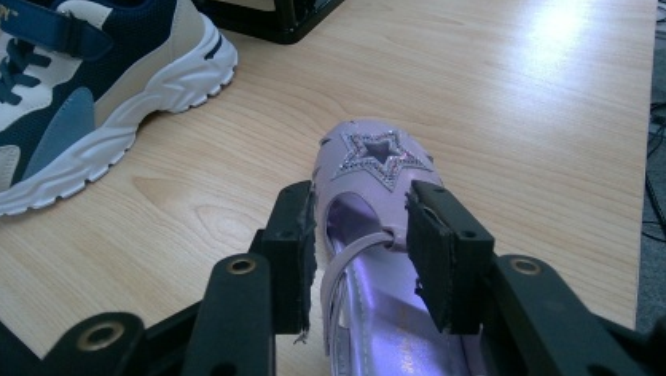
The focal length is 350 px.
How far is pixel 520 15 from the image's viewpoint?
13.02 inches

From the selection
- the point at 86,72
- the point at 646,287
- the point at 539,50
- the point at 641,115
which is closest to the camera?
the point at 86,72

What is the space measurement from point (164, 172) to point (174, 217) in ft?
0.133

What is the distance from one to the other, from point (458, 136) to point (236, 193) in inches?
6.11

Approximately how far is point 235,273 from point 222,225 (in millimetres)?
150

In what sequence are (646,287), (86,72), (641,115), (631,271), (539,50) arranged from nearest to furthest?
(631,271) → (86,72) → (641,115) → (539,50) → (646,287)

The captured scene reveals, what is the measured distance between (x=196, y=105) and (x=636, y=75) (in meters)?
0.346

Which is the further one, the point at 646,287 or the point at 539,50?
the point at 646,287

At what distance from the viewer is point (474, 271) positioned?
0.072 metres

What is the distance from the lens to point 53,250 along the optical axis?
205mm

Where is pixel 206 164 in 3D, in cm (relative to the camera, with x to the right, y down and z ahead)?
(-8.8, -1.6, 23.9)

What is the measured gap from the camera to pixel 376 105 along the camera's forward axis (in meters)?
0.265

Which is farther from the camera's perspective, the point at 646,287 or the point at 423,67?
the point at 646,287

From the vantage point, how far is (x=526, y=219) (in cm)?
19.9

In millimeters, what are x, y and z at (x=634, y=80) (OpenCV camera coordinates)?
(232, -83, 265)

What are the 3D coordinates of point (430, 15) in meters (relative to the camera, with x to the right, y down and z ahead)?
(0.097, -0.171, 0.342)

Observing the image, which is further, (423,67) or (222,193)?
(423,67)

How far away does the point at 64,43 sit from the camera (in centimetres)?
19.3

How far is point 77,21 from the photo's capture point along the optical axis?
0.644 ft

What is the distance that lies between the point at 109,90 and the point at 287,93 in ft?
0.407

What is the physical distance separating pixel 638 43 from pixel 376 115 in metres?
0.238

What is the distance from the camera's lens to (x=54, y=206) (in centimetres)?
22.6

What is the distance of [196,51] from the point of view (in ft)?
0.855
